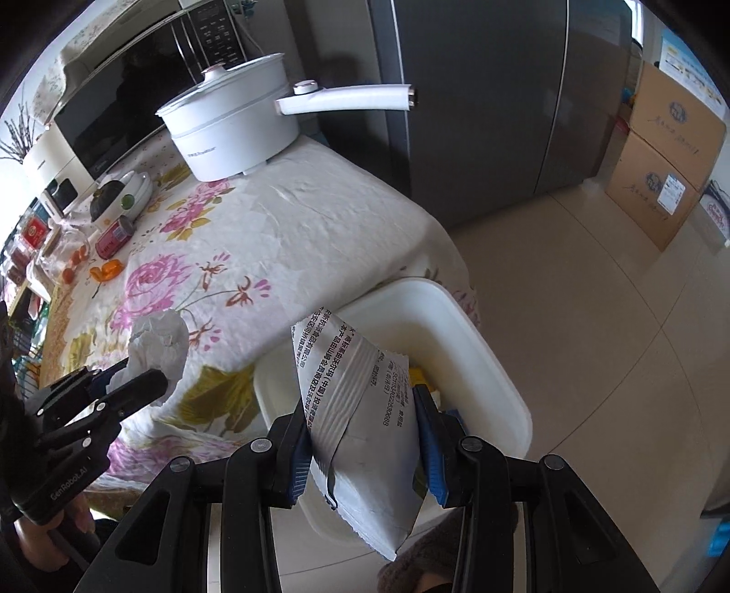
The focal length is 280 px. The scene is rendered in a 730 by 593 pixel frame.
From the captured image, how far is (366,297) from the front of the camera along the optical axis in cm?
28.2

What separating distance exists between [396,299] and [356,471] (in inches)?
9.46

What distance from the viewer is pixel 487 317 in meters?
0.540

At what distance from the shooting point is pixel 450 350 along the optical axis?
328 millimetres

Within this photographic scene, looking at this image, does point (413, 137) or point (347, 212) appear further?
point (413, 137)

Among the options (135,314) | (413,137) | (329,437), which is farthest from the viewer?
(413,137)

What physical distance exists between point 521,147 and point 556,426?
1.930 ft

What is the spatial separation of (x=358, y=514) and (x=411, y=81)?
45.8 centimetres

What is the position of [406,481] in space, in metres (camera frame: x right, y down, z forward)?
(0.013, 0.055, 0.084)

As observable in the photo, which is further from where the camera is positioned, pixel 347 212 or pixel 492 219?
pixel 492 219

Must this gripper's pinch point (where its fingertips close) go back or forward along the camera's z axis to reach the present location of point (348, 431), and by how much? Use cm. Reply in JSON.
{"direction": "back", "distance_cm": 4.5}

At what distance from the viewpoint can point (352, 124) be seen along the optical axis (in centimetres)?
52.6

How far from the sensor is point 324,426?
0.086 m

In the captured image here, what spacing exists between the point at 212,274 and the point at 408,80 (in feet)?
1.209

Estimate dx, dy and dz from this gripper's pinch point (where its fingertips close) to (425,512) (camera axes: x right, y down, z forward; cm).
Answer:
(4.9, 12.7, 6.8)

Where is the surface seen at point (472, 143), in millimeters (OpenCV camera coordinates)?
(195, -330, 418)

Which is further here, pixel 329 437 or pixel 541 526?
pixel 329 437

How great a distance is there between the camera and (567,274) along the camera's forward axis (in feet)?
1.831

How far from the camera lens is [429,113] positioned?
0.342m

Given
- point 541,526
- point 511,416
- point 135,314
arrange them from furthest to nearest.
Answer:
1. point 135,314
2. point 511,416
3. point 541,526

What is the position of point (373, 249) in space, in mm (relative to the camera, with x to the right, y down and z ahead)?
(7, -69, 263)

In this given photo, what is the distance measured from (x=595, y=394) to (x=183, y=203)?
0.887 metres

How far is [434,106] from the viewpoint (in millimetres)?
332

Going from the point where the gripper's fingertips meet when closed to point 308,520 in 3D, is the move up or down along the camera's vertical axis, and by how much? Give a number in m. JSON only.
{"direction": "down", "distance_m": 0.141}

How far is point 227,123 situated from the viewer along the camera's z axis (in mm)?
294

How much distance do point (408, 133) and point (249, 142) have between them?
24.6cm

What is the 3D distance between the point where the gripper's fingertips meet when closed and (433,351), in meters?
0.273
